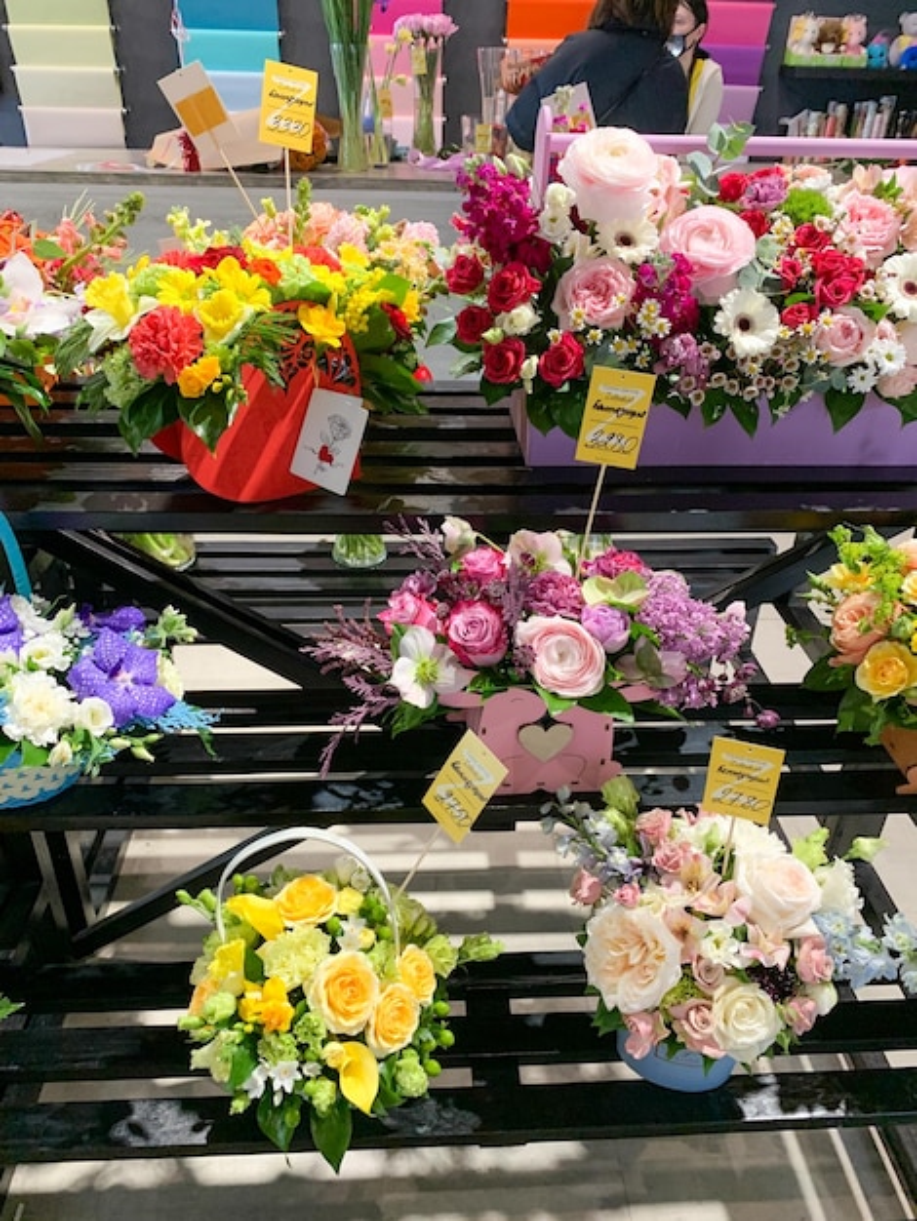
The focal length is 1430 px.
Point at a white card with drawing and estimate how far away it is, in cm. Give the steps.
Pixel: (330, 439)
Endpoints: (318, 486), (340, 393)
Apparent span = √((340 - 318)² + (486 - 393)²) = 96 px
Real span ≈ 8.4 cm
Distance from the camera = focal length · real span / apparent span = 1430 · 8.4 / 96 = 125.1 cm
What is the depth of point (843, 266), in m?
1.22
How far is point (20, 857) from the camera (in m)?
1.73
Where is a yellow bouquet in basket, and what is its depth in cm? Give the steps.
Pixel: (320, 1001)
Endpoints: (231, 1106), (406, 896)
Apparent span = √((406 - 231)² + (1106 - 896)²) = 273 px
Real span ≈ 24.3 cm
Distance from the camera = focal length · real span / apparent span = 1430 · 24.3 / 273 = 127.3 cm
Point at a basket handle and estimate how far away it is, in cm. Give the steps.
Pixel: (299, 837)
Endpoints: (231, 859), (387, 882)
Apparent span = √((387 - 231)² + (882 - 859)²) = 158 px
Real span ≈ 13.4 cm
Distance from the camera = focal length · real span / apparent span = 1430 · 13.4 / 158 = 121.3 cm
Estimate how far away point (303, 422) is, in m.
1.25
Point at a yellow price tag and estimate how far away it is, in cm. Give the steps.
Pixel: (463, 787)
Endpoints: (445, 831), (480, 740)
Apparent span = √((480 - 445)² + (831 - 740)²) = 97 px
Real span ≈ 8.4 cm
Distance from the camera = focal length · real span / apparent span = 1430 · 8.4 / 97 = 123.8 cm
